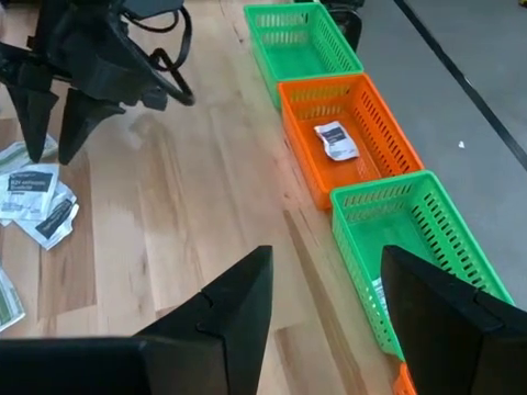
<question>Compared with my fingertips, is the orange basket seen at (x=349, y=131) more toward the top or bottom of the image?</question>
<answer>Top.</answer>
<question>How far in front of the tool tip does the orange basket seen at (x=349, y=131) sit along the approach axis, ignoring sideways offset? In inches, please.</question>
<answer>Approx. 13.5in.</answer>
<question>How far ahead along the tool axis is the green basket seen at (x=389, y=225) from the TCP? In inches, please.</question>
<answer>Approx. 9.6in.</answer>
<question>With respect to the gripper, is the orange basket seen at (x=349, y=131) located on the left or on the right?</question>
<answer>Right.</answer>
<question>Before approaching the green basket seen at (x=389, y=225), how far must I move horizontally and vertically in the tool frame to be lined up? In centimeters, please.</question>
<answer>Right: 8.4cm and down: 10.3cm.</answer>
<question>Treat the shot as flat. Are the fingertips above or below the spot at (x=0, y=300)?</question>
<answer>Above.</answer>
